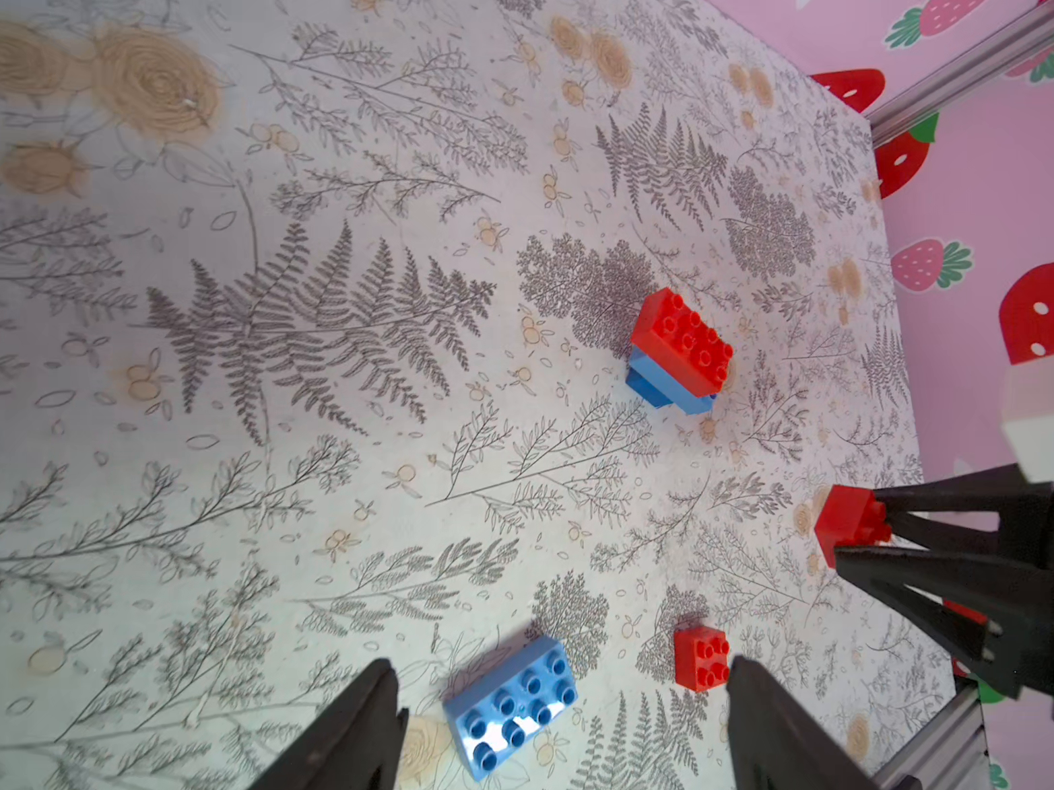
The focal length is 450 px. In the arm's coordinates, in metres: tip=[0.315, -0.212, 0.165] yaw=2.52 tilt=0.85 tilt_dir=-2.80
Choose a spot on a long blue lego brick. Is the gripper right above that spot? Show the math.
Long blue lego brick: at (522, 694)
Where the gripper would land: (399, 585)
Error right in the picture: about 0.060 m
Error up in the picture: about -0.053 m
Picture right, in the arm's axes = (cos(yaw), sin(yaw)) = (cos(2.52), sin(2.52)) = (-0.813, 0.582)
Picture up, in the arm's axes = (-sin(yaw), cos(yaw)) = (-0.582, -0.813)
Move = error right * picture right + error up * picture up = 0.060 * (-0.813, 0.582) + (-0.053) * (-0.582, -0.813) = (-0.018, 0.078) m
New position = tip + move = (0.315, -0.212) + (-0.018, 0.078) = (0.297, -0.134) m
Distance to move = sqrt((-0.018)^2 + 0.078^2) = 0.080 m
Lined up (within 0.02 m)? 0.080 >= 0.02, so no
